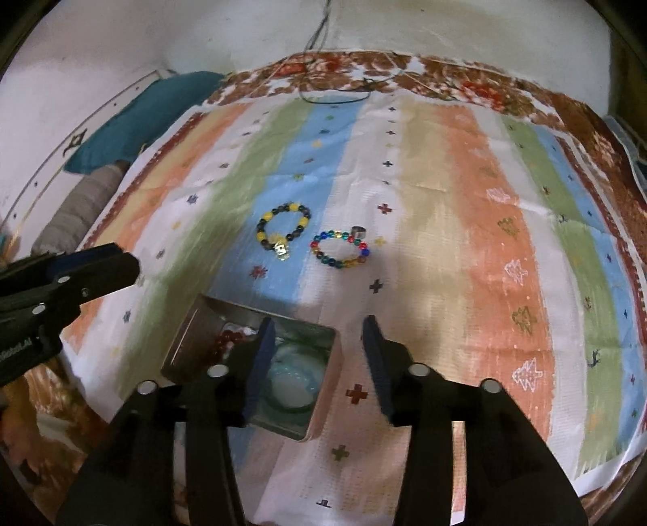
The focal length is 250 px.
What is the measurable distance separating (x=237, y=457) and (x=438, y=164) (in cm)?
48.3

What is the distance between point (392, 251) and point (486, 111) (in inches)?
22.41

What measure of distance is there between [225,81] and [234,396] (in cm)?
112.0

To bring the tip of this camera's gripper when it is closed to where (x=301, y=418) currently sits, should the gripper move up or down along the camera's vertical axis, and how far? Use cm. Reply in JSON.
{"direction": "down", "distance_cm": 10.5}

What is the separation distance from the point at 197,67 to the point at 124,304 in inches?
44.79

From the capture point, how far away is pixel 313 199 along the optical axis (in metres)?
0.35

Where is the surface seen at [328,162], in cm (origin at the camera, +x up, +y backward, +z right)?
(17.1, -39.5, 0.9)

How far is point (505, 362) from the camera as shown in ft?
0.63

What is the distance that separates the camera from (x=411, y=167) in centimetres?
36.3

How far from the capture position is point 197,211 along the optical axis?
0.38 m

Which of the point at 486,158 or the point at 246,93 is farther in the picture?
the point at 246,93

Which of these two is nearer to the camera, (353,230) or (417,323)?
(417,323)

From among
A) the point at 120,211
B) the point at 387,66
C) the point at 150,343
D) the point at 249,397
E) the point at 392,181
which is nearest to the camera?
the point at 249,397

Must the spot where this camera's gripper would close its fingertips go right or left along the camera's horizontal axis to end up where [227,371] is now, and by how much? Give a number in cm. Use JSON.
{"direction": "left", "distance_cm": 3.5}

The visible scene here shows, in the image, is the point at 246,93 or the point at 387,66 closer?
the point at 387,66

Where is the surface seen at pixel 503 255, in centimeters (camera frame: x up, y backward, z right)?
(1.2, -25.8, 23.2)

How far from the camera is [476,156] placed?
1.222ft

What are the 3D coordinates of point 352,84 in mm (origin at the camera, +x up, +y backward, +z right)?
(545, -608, 88)

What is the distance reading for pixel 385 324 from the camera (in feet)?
0.78

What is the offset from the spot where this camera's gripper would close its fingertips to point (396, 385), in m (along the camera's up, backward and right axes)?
(-0.004, 0.054, 0.024)

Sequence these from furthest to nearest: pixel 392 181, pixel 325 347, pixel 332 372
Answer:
pixel 392 181
pixel 325 347
pixel 332 372

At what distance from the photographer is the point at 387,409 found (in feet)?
0.23

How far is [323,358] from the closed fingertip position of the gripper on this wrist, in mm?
108

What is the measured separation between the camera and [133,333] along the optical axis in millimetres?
259

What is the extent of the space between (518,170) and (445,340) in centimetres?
38.7

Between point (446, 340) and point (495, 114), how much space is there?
0.65 meters

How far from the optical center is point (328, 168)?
38.6cm
